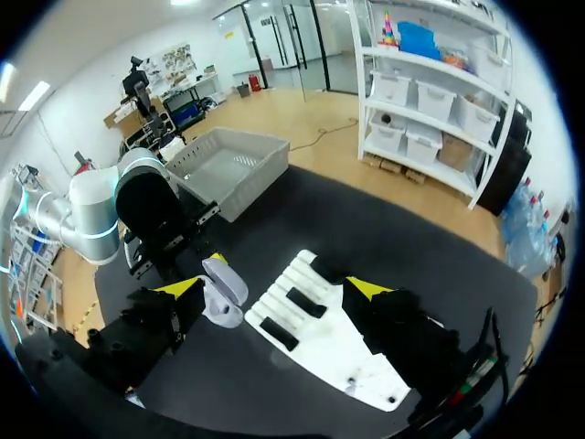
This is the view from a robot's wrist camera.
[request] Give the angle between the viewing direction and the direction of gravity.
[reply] roughly 39°
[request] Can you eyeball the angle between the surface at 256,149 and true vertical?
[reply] roughly 10°
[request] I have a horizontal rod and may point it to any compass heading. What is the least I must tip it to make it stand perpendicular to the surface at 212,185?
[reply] roughly 87°
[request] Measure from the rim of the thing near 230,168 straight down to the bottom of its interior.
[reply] roughly 7.9 cm
